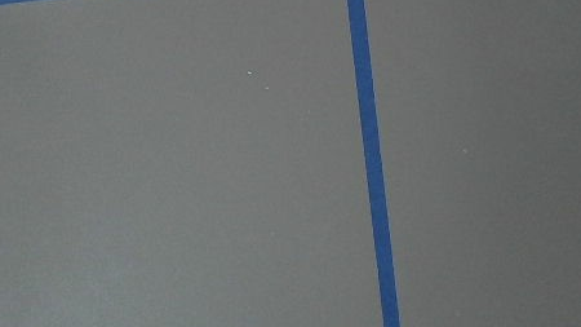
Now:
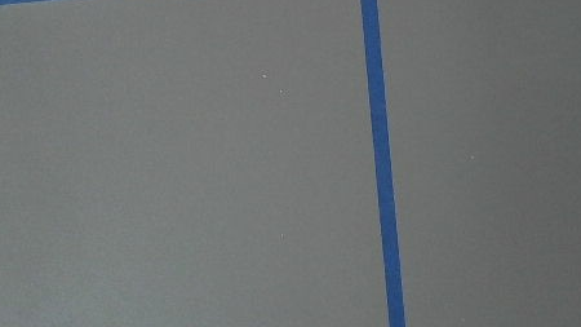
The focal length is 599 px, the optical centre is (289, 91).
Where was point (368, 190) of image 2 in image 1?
[358, 187]
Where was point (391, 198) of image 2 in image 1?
[382, 195]
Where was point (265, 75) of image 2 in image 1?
[250, 72]
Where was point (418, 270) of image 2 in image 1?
[411, 268]
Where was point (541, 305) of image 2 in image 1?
[538, 301]
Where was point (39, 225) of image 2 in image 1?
[27, 229]
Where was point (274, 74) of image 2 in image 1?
[259, 71]
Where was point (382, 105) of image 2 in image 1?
[371, 100]
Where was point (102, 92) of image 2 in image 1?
[85, 93]
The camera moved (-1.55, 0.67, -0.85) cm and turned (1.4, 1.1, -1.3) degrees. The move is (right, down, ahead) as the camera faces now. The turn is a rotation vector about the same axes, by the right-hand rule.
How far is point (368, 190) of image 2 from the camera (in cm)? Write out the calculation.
Same point in image 1: (358, 187)
Lens distortion: small
Corrected for the turn = (358, 187) rotated by (-1.4, -1.1, 1.3) degrees = (344, 203)
Shift in x = 344 - 368 = -24 px
Pixels from centre = 344 - 289 = 55 px
Depth = (focal length · move right - pixels from centre · move ahead) / shift = (599 · (-1.55) - 55 · (-0.85)) / (-24) = (-928.45 - (-46.75)) / (-24) = -881.7 / (-24) = 36.7 cm
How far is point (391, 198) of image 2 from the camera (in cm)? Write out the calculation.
Same point in image 1: (382, 195)
Lens distortion: small
Corrected for the turn = (382, 195) rotated by (-1.4, -1.1, 1.3) degrees = (368, 212)
Shift in x = 368 - 391 = -23 px
Pixels from centre = 368 - 289 = 79 px
Depth = (focal length · move right - pixels from centre · move ahead) / shift = (599 · (-1.55) - 79 · (-0.85)) / (-23) = (-928.45 - (-67.15)) / (-23) = -861.3 / (-23) = 37.4 cm
